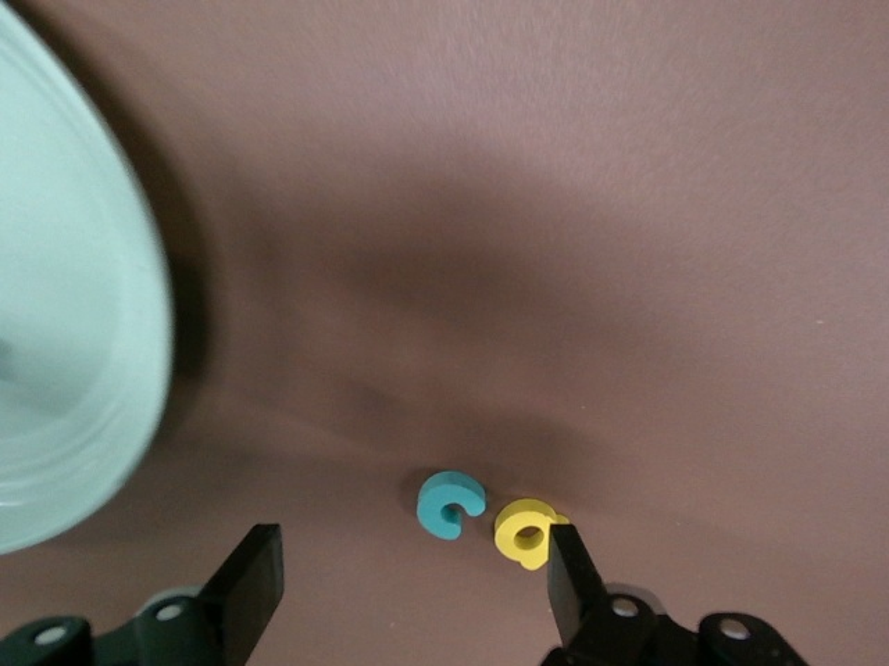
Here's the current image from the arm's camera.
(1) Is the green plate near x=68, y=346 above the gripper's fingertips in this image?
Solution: yes
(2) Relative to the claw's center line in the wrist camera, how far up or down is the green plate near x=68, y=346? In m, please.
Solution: 0.059 up
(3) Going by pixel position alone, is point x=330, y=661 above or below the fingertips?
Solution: below
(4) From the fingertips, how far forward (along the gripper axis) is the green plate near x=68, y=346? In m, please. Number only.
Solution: 0.016
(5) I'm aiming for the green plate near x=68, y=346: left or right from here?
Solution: left
